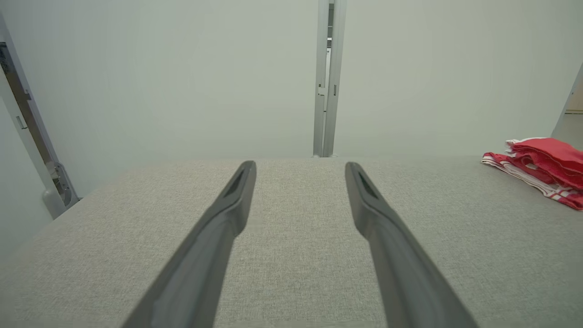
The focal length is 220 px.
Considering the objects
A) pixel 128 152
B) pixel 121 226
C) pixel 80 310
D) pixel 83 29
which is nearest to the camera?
pixel 80 310

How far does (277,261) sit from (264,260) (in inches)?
0.60

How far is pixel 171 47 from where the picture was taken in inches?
26.92

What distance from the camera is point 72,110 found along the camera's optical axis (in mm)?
746

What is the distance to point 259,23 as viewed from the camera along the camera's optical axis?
670 millimetres

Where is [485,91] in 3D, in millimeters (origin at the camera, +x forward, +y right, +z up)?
(786, 709, 238)

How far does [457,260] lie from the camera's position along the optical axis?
25.9 centimetres

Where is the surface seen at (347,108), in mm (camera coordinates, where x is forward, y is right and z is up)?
(790, 201, 172)

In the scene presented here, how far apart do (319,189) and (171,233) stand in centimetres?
23.7

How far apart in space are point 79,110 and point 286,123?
72.7 cm

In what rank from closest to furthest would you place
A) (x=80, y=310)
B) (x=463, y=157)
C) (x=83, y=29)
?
(x=80, y=310) < (x=463, y=157) < (x=83, y=29)

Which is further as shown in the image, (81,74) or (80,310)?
(81,74)

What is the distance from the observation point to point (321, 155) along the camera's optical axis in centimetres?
86.5

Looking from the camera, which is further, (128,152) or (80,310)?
(128,152)

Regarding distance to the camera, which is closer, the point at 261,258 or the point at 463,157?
the point at 261,258

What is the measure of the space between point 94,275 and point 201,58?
645 mm

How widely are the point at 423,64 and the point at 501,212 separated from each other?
581 mm

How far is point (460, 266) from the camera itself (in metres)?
0.252

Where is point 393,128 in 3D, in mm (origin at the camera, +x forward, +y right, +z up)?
(830, 384, 106)

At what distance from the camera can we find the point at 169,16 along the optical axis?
0.648 metres

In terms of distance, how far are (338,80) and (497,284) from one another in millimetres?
657

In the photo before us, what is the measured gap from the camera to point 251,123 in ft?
2.624

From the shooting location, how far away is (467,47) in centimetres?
72.1
